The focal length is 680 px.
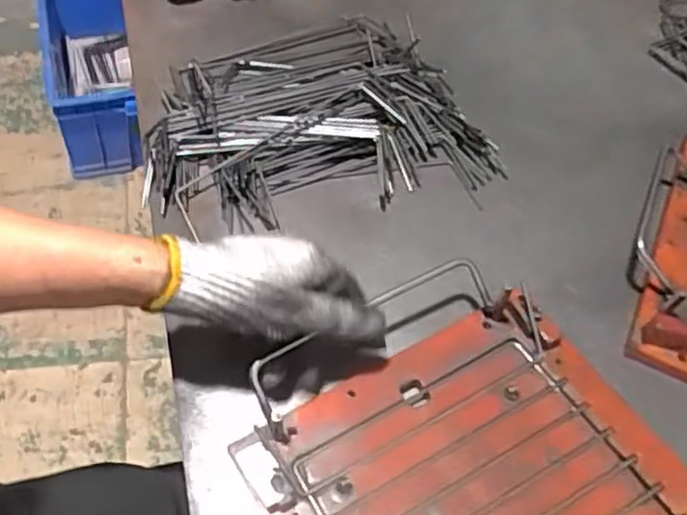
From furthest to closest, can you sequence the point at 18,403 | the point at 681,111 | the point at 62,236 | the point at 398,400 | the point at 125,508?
the point at 18,403
the point at 681,111
the point at 125,508
the point at 398,400
the point at 62,236

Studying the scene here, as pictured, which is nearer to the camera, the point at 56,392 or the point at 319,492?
the point at 319,492

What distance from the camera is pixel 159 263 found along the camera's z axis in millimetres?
381

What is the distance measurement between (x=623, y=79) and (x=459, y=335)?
0.358 m

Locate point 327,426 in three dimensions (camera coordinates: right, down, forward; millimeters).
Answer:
(-14, 112, 456)

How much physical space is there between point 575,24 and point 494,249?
34.3 centimetres

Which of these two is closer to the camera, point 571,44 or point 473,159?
point 473,159

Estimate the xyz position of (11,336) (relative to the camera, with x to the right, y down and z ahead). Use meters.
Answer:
(-0.640, 0.151, 1.222)

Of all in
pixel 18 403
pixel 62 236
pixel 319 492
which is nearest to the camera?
pixel 62 236

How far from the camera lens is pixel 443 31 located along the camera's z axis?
71.7 centimetres

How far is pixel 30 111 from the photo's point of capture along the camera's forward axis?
1.593m

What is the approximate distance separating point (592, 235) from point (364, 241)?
0.604ft

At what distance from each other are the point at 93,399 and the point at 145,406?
9.6 cm

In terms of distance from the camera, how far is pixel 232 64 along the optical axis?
65.8cm

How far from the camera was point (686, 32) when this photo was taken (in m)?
0.736

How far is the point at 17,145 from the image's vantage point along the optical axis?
147.2 cm

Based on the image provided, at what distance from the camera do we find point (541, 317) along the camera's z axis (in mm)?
498

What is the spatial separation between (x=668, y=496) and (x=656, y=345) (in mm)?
104

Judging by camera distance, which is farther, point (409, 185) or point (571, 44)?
point (571, 44)

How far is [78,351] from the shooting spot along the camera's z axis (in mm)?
1223

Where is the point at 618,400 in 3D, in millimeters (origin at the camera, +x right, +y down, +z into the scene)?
(178, 95, 489)

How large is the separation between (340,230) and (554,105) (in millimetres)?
252

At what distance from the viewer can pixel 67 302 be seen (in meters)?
0.392
